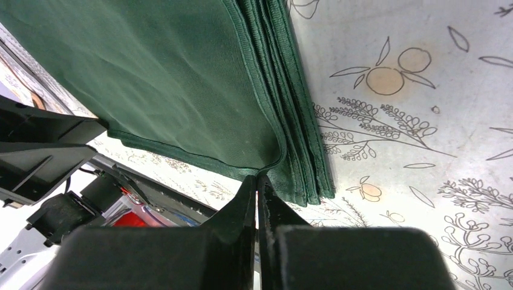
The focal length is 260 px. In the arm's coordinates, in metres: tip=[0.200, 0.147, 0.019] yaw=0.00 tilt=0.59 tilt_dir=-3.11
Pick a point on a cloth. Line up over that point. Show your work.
Cloth: at (182, 69)
Where the gripper would land: (267, 167)
Offset right in the picture ≈ -0.052 m
Offset up in the picture ≈ 0.049 m
Picture right, in the arm's axes = (cos(yaw), sin(yaw)) = (cos(0.00), sin(0.00)) = (1.000, 0.000)
Picture up, in the arm's axes = (-sin(yaw), cos(yaw)) = (0.000, 1.000)
Move = offset right * picture right + offset up * picture up = -0.052 * (1.000, 0.000) + 0.049 * (0.000, 1.000) = (-0.052, 0.049) m
New position = tip + move = (0.200, 0.147) + (-0.052, 0.049) = (0.148, 0.196) m
Length of the move = sqrt((-0.052)^2 + 0.049^2) = 0.071 m
Lined up to begin with (within 0.02 m)? 0.071 >= 0.02, so no
